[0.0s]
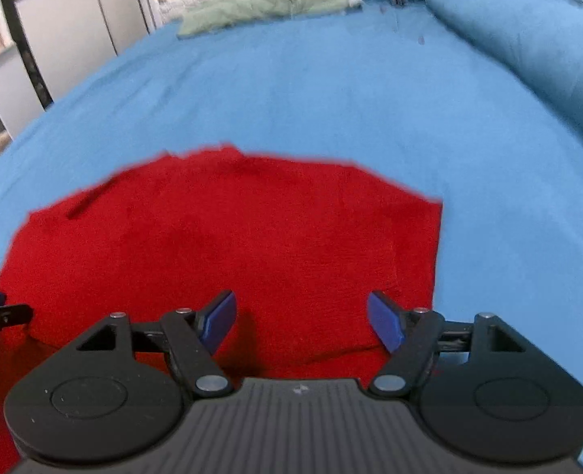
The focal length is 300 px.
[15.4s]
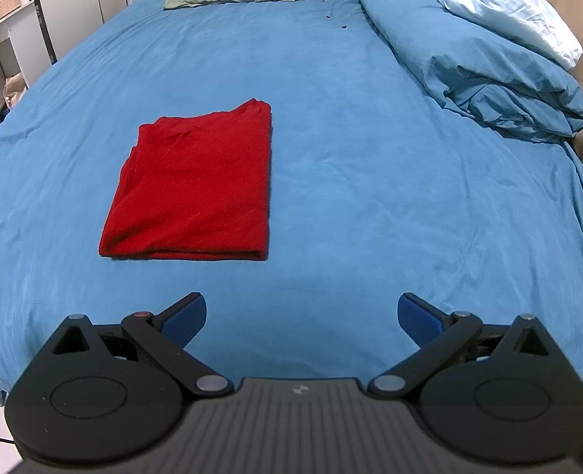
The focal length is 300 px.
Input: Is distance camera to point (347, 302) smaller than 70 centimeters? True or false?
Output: True.
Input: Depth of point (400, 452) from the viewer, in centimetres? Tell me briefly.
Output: The camera is 4.0 centimeters from point (400, 452).
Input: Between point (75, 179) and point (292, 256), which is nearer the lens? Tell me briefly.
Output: Point (292, 256) sits closer.
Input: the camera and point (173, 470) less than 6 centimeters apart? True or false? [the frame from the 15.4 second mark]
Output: True.
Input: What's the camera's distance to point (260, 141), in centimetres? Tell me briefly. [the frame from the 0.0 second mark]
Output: I'd say 35.2 centimeters.
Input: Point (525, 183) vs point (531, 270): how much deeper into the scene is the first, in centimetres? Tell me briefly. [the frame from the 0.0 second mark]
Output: Around 5.4 centimeters, I think.
